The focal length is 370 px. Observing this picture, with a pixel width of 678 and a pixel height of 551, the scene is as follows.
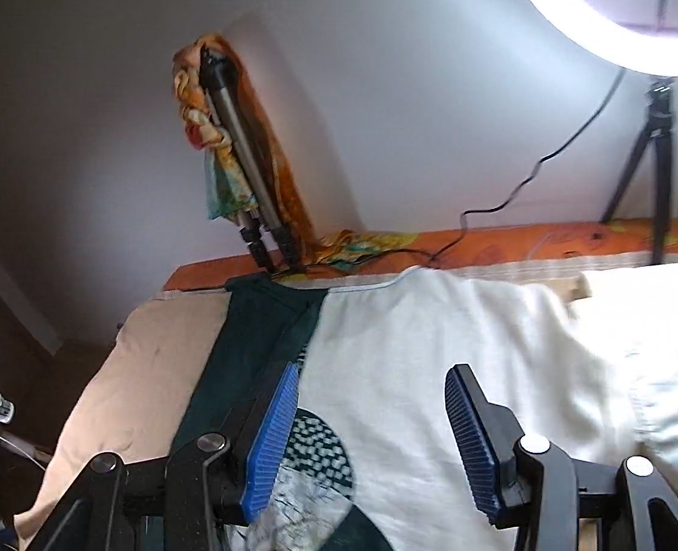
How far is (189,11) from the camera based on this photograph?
1.206ft

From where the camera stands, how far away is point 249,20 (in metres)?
0.367

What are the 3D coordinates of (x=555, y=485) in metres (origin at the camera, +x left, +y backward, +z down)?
(-0.042, -0.056, 0.041)

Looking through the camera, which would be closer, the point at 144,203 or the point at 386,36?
the point at 386,36

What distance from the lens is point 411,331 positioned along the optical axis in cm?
35.4

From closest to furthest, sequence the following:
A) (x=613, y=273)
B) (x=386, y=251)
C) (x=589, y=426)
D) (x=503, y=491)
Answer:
(x=503, y=491) < (x=589, y=426) < (x=613, y=273) < (x=386, y=251)

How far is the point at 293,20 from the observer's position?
36.1cm

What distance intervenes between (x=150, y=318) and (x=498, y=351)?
0.505 m

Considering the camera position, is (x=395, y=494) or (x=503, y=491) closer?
(x=503, y=491)

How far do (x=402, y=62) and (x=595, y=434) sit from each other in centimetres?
40.8

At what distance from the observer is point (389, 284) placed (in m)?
0.416

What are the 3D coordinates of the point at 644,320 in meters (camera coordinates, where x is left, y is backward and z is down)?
(-0.258, -0.240, 0.037)

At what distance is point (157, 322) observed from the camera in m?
0.529

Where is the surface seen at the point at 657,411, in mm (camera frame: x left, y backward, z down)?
(-227, -184, 98)

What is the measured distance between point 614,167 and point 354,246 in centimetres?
36.8

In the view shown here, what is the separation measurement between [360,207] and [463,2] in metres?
0.304

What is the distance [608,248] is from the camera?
0.360 m

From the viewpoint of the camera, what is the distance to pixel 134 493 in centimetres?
6.3

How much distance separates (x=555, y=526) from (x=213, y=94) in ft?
1.531

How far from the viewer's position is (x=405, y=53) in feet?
1.194

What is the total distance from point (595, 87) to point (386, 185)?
0.301 m

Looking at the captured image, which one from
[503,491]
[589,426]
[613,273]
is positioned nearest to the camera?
[503,491]

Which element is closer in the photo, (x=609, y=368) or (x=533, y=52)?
(x=609, y=368)
